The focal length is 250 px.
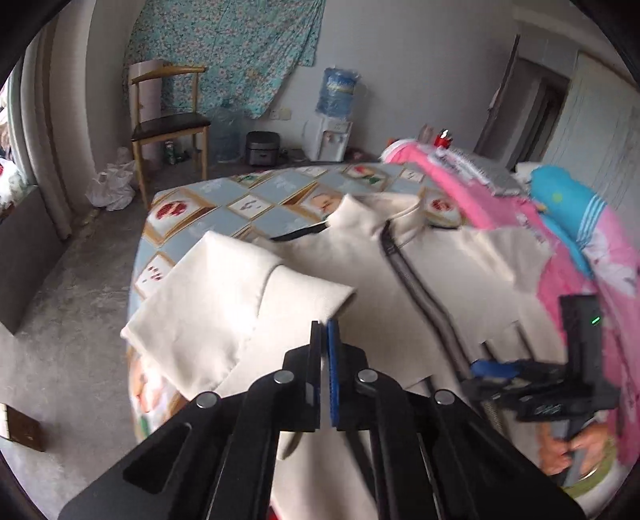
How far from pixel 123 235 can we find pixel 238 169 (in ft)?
2.815

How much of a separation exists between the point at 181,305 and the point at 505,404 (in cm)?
30.6

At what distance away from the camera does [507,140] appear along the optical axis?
7.435 feet

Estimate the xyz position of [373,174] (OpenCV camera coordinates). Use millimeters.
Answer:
(142, -252, 608)

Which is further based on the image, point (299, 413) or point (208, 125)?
point (208, 125)

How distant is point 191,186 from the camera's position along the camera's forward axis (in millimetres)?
432

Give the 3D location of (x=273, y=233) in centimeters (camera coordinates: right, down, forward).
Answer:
(-7.3, -5.6, 37.5)

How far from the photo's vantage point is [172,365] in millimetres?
190

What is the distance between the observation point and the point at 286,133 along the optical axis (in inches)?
67.82

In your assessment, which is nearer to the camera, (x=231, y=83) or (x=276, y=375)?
(x=276, y=375)

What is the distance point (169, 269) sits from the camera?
11.31 inches

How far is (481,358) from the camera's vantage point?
270 millimetres

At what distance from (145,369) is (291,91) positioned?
1919 millimetres

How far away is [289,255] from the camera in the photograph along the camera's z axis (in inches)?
13.14

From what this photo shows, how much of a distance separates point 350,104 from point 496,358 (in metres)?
1.834

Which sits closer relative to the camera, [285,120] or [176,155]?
[176,155]

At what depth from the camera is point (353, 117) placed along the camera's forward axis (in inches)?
68.96
